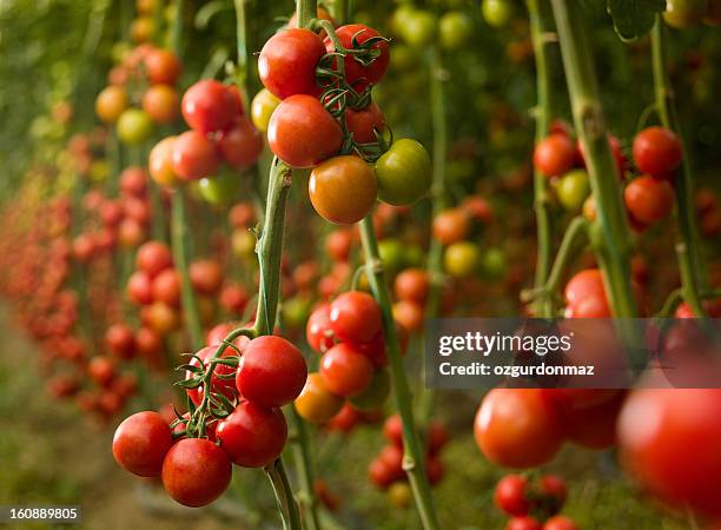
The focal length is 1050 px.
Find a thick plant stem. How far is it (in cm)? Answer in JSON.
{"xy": [685, 183], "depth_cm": 119.6}
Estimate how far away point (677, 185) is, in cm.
119.9
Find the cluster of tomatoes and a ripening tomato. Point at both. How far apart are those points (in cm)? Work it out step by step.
Cluster of tomatoes: pixel (338, 120), depth ~ 90.9 cm
Ripening tomato: pixel (517, 428), depth ~ 81.8 cm
Difference across the image ~ 28.8 cm
Depth difference = 90.9 - 81.8 = 9.1 cm
Straight-line distance = sqrt(difference across the image**2 + depth difference**2) = sqrt(28.8**2 + 9.1**2) = 30.2 cm
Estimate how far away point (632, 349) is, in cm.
79.7
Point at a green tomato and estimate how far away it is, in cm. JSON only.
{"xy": [403, 173], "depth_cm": 92.3}
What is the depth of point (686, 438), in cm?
63.7
